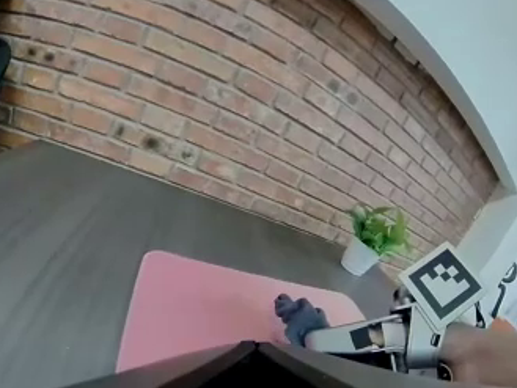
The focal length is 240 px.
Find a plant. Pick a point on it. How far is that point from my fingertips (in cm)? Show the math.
Where the fingertips would meet: pixel (273, 338), depth ≈ 11.0 cm
Plant: pixel (384, 233), depth ≈ 64.7 cm
Forward = object depth - fingertip depth = 64.7 - 11.0 = 53.7 cm
Right of the fingertips ≈ 36.6 cm
Down from the fingertips ≈ -4.2 cm
Distance = √(forward² + right² + down²) = √(53.7² + 36.6² + (-4.2)²) = 65.1 cm
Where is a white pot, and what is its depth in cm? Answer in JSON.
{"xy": [359, 258], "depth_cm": 65.3}
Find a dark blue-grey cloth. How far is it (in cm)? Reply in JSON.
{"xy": [300, 316], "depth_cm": 27.5}
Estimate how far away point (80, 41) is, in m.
0.408
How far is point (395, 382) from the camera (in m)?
0.063
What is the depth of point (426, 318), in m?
0.179
